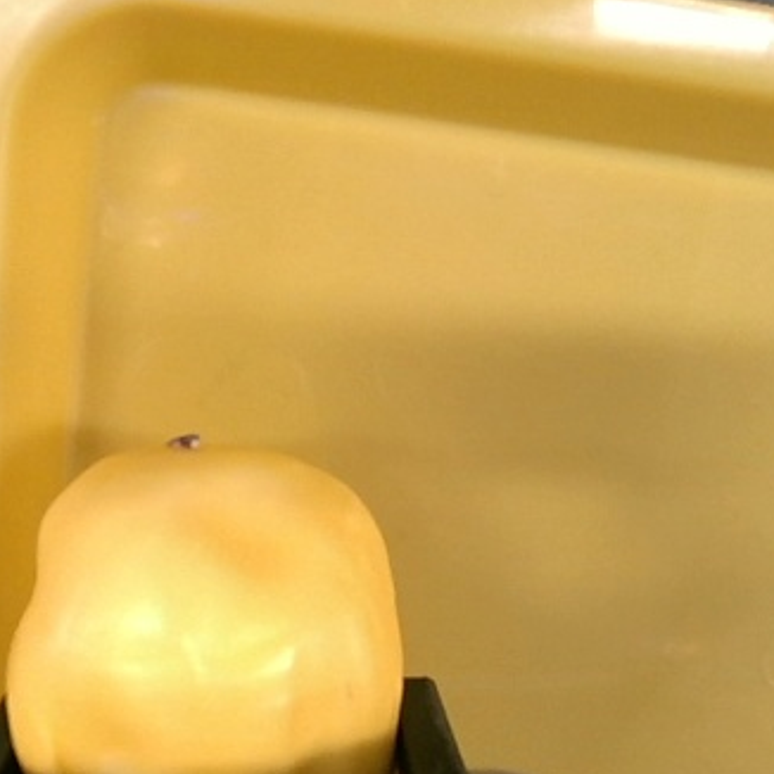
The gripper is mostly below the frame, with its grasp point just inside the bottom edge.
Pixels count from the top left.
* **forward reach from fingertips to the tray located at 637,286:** 3 cm
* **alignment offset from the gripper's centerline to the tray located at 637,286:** right 8 cm, up 9 cm
